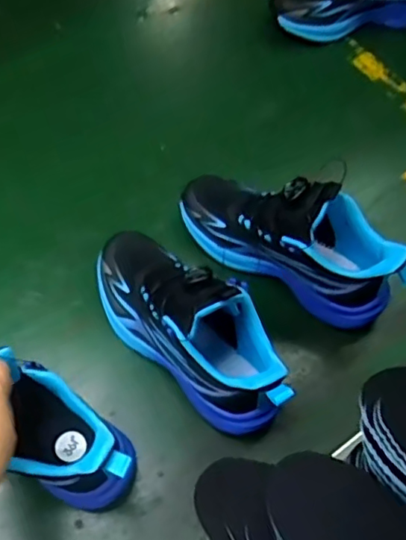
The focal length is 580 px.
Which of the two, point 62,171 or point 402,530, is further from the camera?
point 62,171

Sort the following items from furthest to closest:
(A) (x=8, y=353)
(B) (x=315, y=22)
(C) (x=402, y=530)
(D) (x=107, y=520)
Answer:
(B) (x=315, y=22) → (D) (x=107, y=520) → (A) (x=8, y=353) → (C) (x=402, y=530)

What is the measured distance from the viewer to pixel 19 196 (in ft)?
2.160

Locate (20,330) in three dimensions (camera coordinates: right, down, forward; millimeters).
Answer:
(-185, 61, 574)

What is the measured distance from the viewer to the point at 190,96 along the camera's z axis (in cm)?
76.1

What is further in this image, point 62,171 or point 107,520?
point 62,171

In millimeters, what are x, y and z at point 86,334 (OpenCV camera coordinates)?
(-119, 66, 584)

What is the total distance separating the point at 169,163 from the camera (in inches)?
28.30

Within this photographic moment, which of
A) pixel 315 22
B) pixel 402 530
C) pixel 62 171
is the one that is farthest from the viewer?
pixel 315 22

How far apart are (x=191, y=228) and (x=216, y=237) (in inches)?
1.31

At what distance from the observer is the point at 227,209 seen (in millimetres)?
600

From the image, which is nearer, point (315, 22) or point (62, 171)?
point (62, 171)

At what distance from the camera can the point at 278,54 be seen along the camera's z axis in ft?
2.623

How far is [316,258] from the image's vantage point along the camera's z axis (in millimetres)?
528

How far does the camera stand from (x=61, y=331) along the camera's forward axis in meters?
0.581

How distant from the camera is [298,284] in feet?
1.931

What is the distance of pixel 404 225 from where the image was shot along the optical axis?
700mm

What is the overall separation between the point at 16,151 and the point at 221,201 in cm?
26.2

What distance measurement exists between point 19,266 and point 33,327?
0.250 feet

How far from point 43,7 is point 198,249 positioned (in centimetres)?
46.1

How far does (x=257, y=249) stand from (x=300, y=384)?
141 mm

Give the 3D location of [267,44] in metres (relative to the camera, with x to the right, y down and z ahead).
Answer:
(0.083, -0.292, 0.804)

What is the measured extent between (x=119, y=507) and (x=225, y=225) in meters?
0.292
